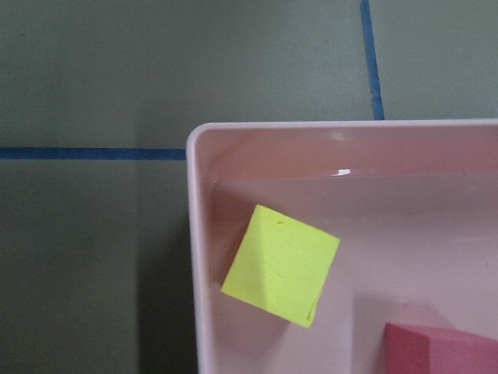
Input: To give the yellow-green block located at (278, 270) more sideways clearance from the red block located at (417, 350), which way should the yellow-green block located at (278, 270) be slid in the image, right or left?
A) left
B) right
Output: A) left
Input: If columns are counted from the image's left edge, is the red block located at (417, 350)'s column number minus the yellow-green block located at (278, 270)'s negative or positive?
A) negative
B) positive
Output: B) positive
